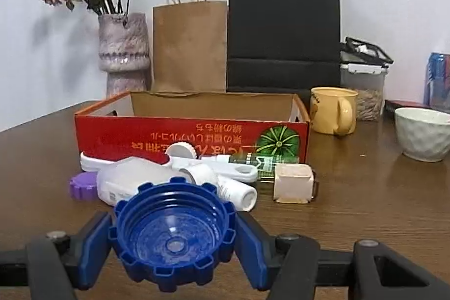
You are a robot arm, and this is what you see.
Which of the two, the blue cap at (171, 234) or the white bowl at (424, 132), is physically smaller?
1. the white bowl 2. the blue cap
2
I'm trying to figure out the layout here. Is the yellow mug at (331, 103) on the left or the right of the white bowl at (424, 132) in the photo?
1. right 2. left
2
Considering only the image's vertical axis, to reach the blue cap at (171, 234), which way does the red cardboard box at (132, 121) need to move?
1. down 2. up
1
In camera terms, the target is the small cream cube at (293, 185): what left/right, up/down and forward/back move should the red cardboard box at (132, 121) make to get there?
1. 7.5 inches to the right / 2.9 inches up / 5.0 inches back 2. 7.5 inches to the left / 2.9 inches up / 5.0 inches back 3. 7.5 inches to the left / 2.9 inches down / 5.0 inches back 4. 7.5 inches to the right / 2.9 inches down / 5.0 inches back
4
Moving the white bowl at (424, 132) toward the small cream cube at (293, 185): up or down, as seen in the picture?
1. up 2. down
2
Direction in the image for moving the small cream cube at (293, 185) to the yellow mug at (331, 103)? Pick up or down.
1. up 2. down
1
